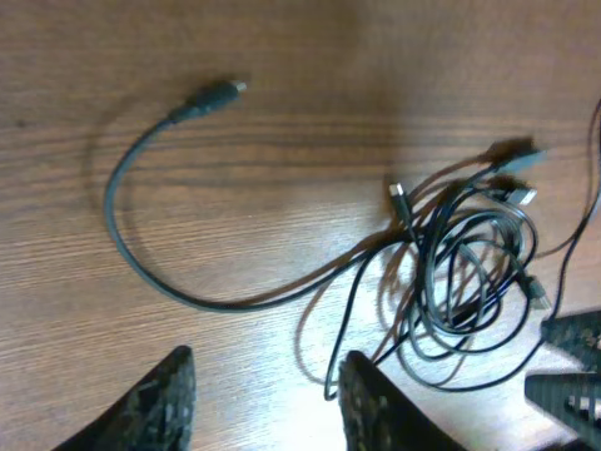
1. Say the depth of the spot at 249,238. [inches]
8.9 inches, roughly.
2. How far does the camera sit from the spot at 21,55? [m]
It's about 0.161 metres away.
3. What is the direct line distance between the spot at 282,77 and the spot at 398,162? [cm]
My estimate is 9.2 centimetres.
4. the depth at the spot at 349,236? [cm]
That's 25.5 centimetres.
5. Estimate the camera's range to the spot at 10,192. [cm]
Maybe 17.2 centimetres.
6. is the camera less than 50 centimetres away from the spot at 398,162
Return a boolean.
true
